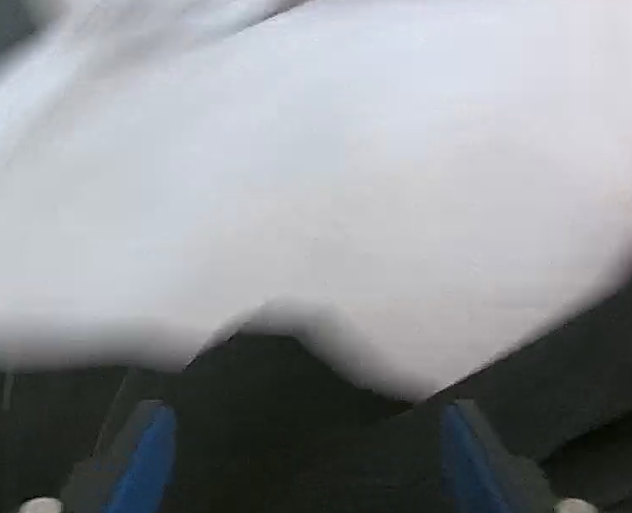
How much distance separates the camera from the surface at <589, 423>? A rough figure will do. around 19 centimetres
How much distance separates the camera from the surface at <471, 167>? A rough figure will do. around 41 centimetres
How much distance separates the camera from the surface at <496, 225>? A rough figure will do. around 34 centimetres
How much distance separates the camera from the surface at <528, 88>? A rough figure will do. around 47 centimetres
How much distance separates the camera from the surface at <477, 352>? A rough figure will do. around 27 centimetres
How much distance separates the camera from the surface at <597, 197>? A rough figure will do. around 33 centimetres
